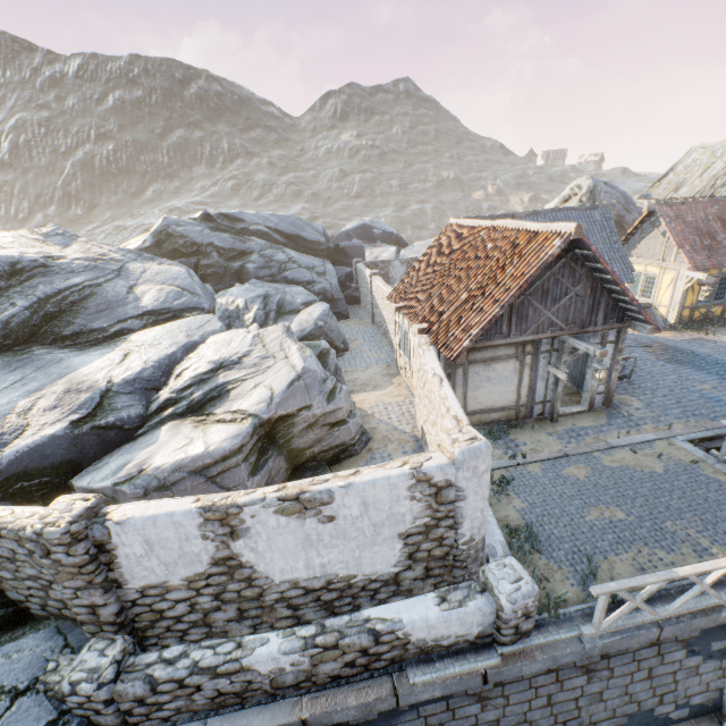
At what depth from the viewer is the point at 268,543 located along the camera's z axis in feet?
18.7

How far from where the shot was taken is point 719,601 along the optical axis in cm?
619

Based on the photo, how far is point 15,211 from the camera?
6456cm

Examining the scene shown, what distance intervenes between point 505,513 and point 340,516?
474cm

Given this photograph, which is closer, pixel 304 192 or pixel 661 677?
pixel 661 677

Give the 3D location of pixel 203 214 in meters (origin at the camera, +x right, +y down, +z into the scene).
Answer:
(-10.74, -9.97, 24.45)

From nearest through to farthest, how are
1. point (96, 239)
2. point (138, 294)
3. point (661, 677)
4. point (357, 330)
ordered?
point (661, 677) < point (138, 294) < point (357, 330) < point (96, 239)

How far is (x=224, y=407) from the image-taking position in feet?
31.0

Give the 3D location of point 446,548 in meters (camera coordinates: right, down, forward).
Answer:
(1.47, 3.26, 6.38)

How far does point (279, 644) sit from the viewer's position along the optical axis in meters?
5.45

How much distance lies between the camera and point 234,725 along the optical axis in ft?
17.5

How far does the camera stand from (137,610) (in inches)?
227

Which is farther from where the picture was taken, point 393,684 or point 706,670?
point 706,670

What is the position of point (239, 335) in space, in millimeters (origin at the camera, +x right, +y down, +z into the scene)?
(-4013, -906, 11836)

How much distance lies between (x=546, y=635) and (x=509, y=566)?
1.32 m

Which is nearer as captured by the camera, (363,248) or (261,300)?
(261,300)

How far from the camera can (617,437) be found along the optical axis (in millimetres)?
10555

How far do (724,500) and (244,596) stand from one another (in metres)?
10.6

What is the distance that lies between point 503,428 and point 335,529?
7.56m

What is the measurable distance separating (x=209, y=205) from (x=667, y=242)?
66.2 meters

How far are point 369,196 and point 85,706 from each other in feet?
248

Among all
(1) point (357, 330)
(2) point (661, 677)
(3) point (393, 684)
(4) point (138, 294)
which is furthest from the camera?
(1) point (357, 330)

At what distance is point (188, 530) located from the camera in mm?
5352
